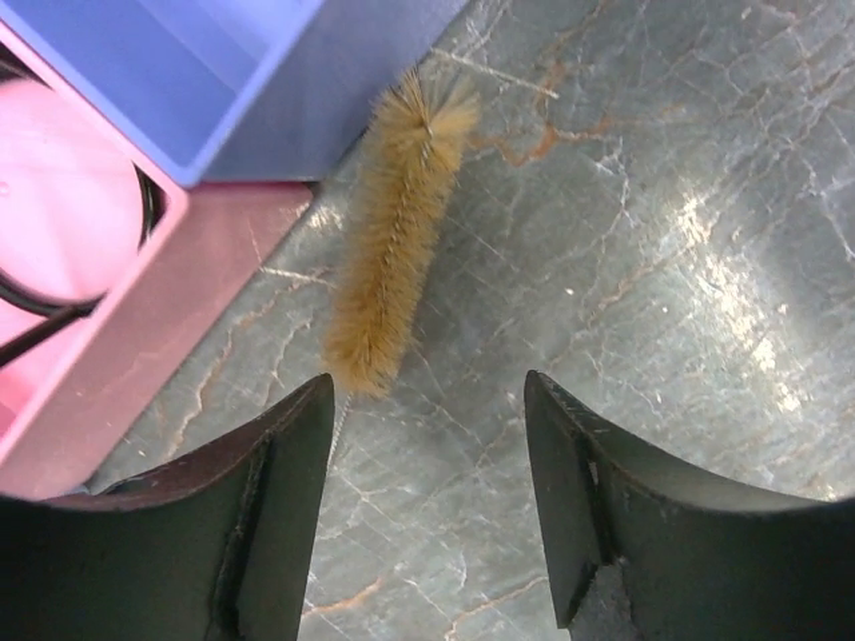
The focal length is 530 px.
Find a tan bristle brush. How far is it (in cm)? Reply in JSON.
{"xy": [414, 143], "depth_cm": 13.4}
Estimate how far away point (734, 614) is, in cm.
5.2
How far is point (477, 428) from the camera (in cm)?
17.8
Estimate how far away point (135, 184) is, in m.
0.168
